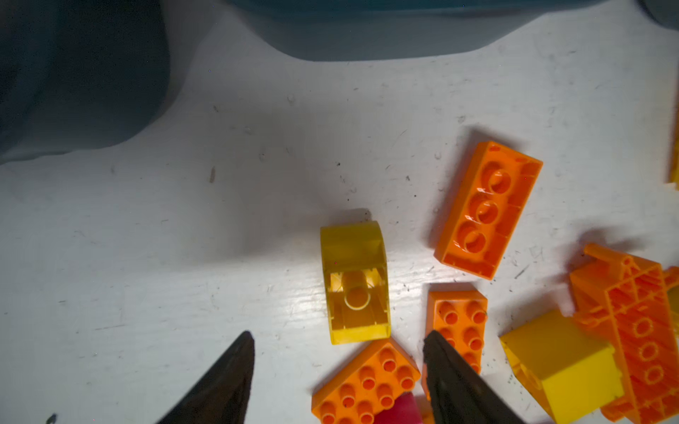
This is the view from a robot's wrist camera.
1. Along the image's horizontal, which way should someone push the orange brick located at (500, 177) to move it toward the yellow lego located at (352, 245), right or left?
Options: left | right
left
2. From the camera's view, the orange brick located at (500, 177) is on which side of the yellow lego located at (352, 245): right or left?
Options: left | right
right
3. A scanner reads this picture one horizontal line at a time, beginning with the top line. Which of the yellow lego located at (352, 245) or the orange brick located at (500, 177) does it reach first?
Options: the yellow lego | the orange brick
the orange brick
